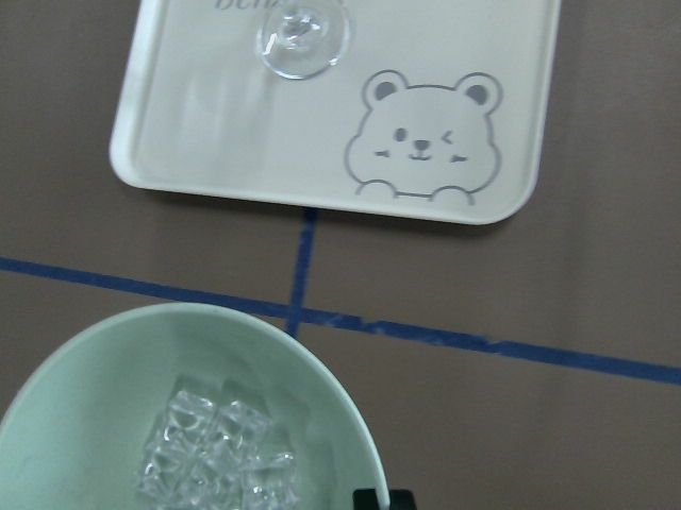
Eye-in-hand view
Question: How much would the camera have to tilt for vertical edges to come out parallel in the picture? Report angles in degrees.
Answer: 75°

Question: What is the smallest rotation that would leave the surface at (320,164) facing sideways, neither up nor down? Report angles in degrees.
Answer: 89°

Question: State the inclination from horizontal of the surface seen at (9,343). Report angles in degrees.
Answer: 0°

